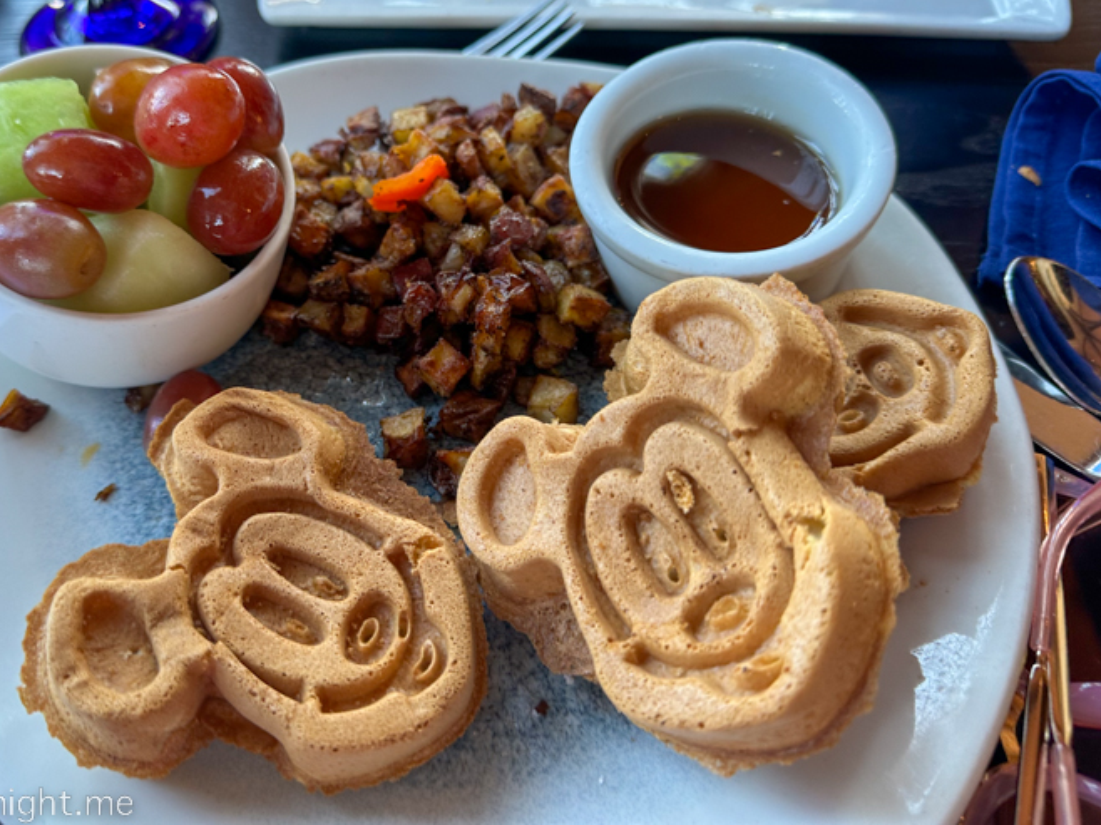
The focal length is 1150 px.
Estimate the camera's range to the white fruit bowl.
1) 179.7 centimetres
2) 47.9 centimetres
3) 24.7 centimetres
4) 92.7 centimetres
3
I want to know how far the red grape at (89, 169) is from the camera.
1) 23.9 centimetres
2) 14.3 centimetres
3) 39.8 centimetres
1
Distance of the mickey-shaped waffle at (700, 532) relative to the honeydew melon piece at (148, 265)?
1) 23.4 centimetres
2) 7.0 centimetres
3) 12.8 centimetres
3
Is the mickey-shaped waffle at (700, 532) nearer the camera than the honeydew melon piece at (148, 265), or is it the reverse?
1) the honeydew melon piece
2) the mickey-shaped waffle
2
